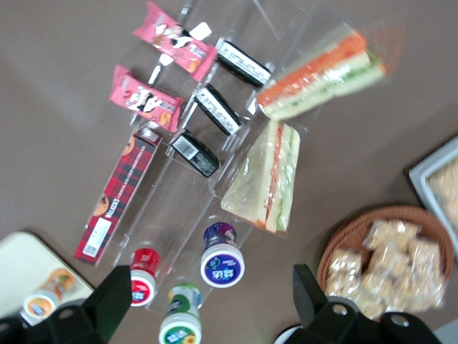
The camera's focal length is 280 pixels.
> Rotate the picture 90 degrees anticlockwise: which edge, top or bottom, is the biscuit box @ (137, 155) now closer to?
bottom
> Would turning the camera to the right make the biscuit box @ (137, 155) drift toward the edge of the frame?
yes
